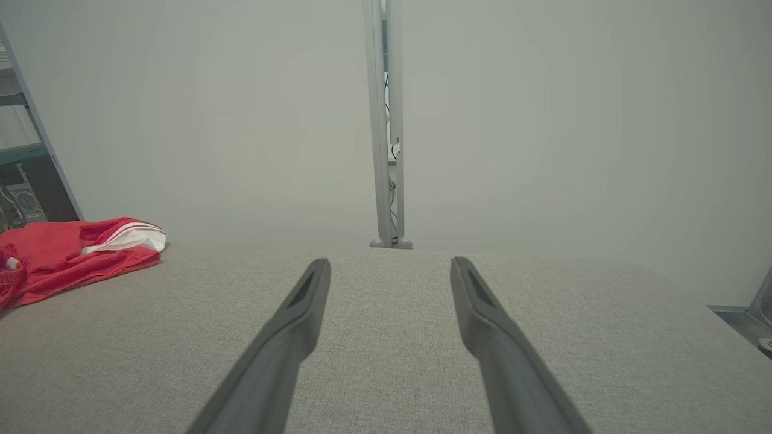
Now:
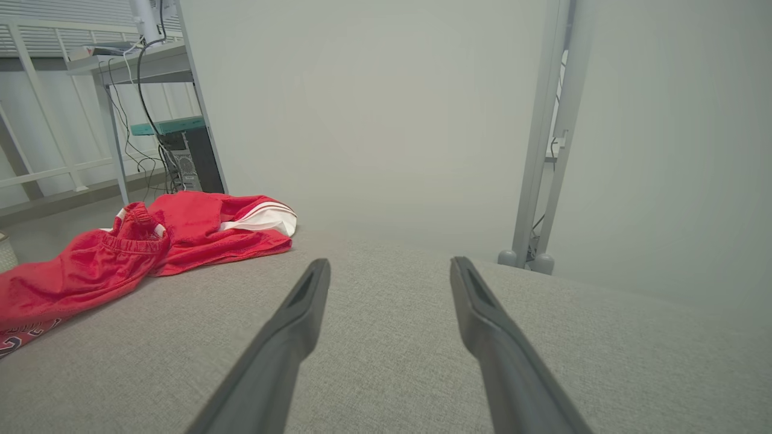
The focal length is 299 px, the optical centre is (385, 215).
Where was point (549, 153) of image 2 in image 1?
[391, 158]
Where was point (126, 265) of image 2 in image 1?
out of view
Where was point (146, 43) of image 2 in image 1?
out of view
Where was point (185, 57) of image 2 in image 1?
[14, 80]
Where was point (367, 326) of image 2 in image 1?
[232, 302]
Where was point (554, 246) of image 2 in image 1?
[410, 230]
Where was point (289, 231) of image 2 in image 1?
[158, 247]
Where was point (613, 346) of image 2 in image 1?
[409, 279]
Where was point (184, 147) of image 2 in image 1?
[22, 180]
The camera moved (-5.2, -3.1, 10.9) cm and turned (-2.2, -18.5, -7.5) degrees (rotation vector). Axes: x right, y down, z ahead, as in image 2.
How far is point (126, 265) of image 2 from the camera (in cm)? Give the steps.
Match in image 1: out of view, so can't triangulate
Depth by eye: about 34.3 cm
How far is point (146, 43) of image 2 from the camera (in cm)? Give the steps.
Match in image 1: out of view, so can't triangulate
Depth by eye: about 93.8 cm
